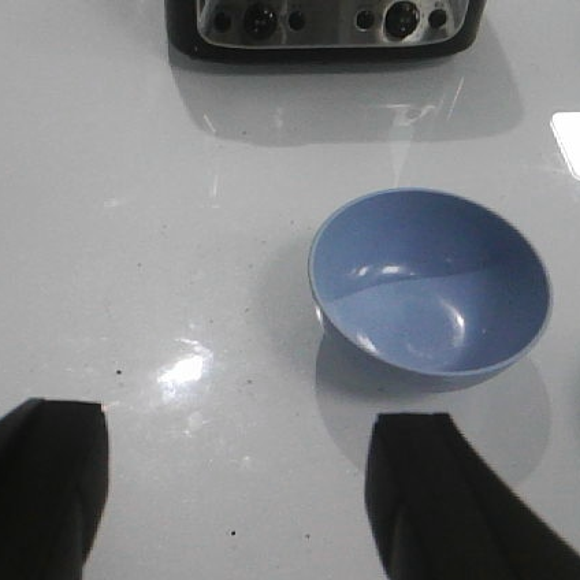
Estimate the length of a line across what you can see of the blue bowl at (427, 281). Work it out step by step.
Physical size ≈ 13.2 cm
Edges: (324, 226), (536, 340)
Apparent size = √((536 - 324)² + (340 - 226)²) = 241 px
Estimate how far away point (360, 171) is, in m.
0.508
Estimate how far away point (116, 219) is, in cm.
47.3
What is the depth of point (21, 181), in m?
0.495
